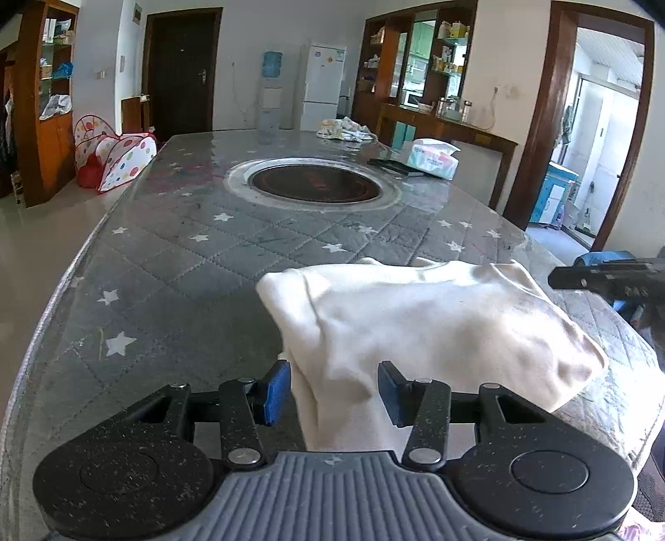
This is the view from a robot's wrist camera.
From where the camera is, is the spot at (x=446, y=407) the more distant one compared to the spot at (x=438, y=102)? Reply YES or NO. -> NO.
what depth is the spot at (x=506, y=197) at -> Approximately 2.03 meters.
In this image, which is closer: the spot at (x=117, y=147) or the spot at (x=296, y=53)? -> The spot at (x=117, y=147).
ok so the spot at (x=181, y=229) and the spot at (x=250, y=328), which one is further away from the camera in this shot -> The spot at (x=181, y=229).
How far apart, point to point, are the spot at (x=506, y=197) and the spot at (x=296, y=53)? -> Approximately 3.35 meters.
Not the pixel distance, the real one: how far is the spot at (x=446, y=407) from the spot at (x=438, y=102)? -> Approximately 2.44 meters.
